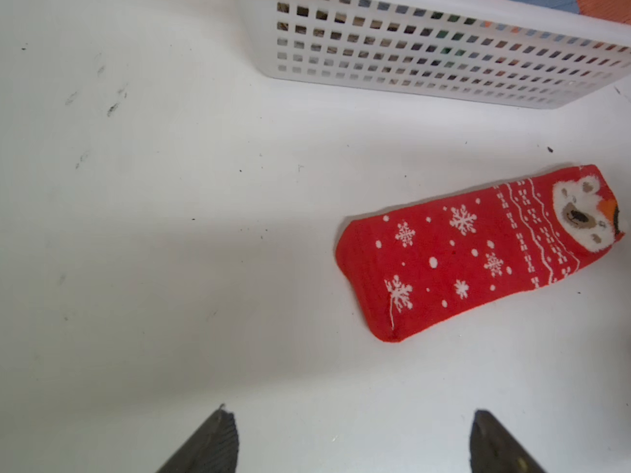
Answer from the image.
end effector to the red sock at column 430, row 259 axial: 0.14 meters
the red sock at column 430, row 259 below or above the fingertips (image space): above
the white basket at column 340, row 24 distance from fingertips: 0.19 meters
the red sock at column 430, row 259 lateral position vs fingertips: right by 0.05 meters
